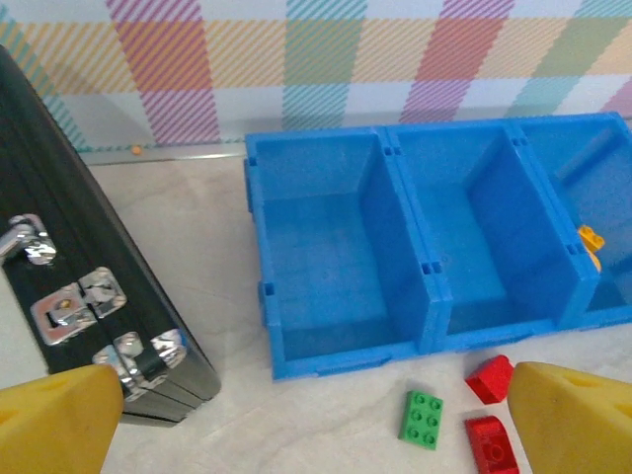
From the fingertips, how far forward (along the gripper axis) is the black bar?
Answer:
125 millimeters more.
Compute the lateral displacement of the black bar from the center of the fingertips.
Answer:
About 102 millimeters to the left, I think.
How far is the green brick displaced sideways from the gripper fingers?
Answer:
Looks like 109 millimeters to the right.
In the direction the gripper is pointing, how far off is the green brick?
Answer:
Around 193 millimeters forward.
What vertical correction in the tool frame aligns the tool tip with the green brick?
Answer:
Target offset 251 millimeters down.
